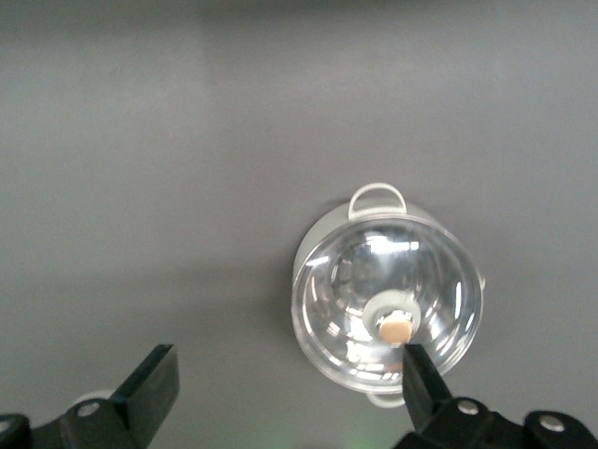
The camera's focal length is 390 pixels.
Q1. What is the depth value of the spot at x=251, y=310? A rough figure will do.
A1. 63cm.

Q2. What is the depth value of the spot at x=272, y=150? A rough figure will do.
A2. 57cm.

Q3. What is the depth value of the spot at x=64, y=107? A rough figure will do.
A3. 57cm.

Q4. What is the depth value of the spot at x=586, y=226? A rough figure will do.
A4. 59cm.

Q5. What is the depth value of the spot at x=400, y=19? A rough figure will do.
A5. 53cm.

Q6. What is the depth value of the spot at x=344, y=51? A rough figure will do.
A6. 54cm.

